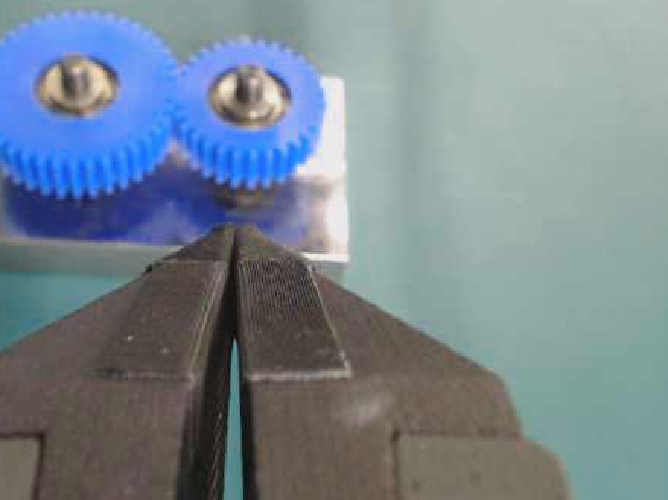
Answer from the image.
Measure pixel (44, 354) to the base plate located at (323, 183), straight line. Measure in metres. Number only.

0.306

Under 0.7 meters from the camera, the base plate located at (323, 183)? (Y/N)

Y

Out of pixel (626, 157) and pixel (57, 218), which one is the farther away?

pixel (626, 157)

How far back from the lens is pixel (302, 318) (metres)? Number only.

0.124

